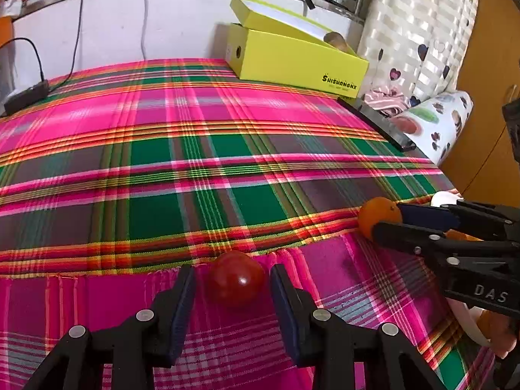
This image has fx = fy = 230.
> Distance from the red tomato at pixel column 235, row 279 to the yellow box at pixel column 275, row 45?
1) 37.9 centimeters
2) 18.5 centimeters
1
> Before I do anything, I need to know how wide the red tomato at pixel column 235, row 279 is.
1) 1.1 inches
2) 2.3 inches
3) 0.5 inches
1
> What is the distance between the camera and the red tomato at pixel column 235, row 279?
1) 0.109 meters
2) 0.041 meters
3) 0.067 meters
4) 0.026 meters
1
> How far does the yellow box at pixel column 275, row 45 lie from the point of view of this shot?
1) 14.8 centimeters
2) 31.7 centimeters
2
